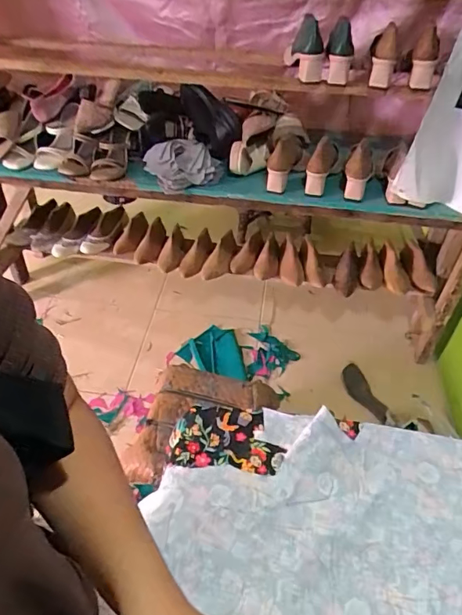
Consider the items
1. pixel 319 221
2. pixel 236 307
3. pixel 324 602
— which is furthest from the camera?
pixel 319 221

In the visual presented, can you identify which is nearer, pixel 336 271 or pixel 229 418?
pixel 229 418

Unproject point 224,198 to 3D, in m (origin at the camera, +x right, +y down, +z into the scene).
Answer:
(-0.018, -0.289, 1.242)

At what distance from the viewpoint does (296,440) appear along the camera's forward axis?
1.978 ft

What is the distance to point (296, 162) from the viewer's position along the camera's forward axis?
4.164ft

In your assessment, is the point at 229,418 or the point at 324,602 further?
the point at 229,418

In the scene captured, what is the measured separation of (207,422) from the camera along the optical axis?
62.0 cm

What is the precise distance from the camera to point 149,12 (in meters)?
1.314

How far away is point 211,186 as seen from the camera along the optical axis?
121.8 centimetres

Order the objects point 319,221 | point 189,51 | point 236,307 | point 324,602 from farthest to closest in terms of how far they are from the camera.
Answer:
point 319,221 → point 236,307 → point 189,51 → point 324,602

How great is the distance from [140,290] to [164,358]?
0.318 meters

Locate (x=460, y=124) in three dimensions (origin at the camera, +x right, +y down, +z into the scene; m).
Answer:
(0.537, -0.431, 1.100)

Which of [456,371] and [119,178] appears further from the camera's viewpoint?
[456,371]

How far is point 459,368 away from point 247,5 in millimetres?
1243

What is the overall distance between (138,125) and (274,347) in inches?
32.15

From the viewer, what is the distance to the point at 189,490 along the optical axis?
0.554 m

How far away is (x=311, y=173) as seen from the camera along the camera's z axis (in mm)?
1194

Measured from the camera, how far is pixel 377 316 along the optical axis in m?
1.699

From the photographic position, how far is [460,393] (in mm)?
1380

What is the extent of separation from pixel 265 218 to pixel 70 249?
0.869 m

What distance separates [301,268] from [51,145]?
827mm

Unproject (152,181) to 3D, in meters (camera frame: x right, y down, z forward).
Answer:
(-0.204, -0.329, 1.219)

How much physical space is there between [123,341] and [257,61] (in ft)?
3.271
